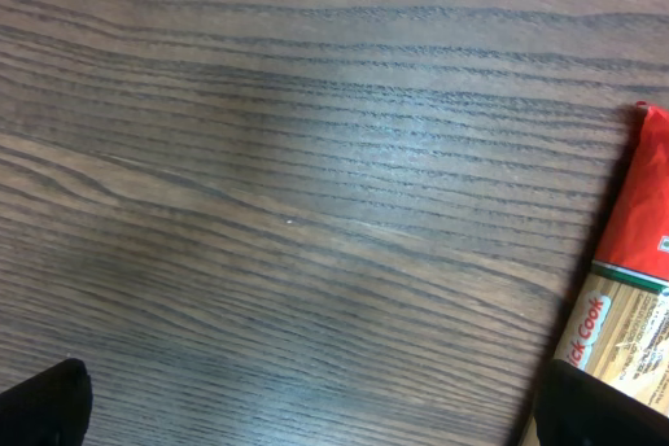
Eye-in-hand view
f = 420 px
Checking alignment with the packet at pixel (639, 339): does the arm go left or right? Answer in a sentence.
Aligning the TCP with the packet at pixel (639, 339) requires a shift to the right.

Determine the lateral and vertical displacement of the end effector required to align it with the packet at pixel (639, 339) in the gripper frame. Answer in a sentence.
Aligning the claw with the packet at pixel (639, 339) in the gripper's frame takes 4.9in to the right and 1.2in down.

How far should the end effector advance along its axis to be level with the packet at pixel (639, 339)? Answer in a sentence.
Ignoring sideways offset, the packet at pixel (639, 339) is ahead of the fingertips along the tool axis by 2.1in.

